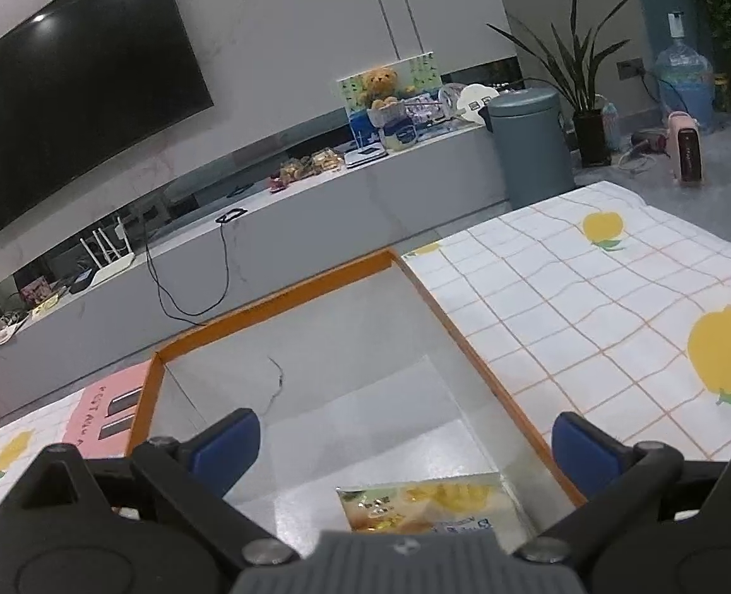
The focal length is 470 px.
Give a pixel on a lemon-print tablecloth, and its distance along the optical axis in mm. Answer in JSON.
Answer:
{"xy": [668, 332], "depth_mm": 324}

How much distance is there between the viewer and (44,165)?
1430mm

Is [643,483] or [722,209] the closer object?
[643,483]

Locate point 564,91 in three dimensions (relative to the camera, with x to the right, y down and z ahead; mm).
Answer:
(765, -813, 1617)

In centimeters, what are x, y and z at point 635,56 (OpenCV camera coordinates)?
(122.4, -113.1, 172.3)

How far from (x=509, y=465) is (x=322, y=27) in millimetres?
1677

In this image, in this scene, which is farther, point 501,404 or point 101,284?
point 101,284

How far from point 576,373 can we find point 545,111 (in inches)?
48.18

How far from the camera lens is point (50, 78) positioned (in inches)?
51.12

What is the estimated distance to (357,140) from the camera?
1.704m

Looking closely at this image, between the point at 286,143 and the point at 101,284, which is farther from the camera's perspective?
the point at 286,143

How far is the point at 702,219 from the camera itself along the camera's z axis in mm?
1124

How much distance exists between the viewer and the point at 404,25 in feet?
5.137

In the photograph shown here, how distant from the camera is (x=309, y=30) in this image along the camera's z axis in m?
1.517

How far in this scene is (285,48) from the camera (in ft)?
5.021

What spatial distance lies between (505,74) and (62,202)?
185.8 cm

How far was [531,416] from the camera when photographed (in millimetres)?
321

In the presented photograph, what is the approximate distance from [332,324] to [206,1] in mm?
1583

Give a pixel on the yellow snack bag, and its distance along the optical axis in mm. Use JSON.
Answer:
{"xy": [428, 503], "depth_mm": 234}
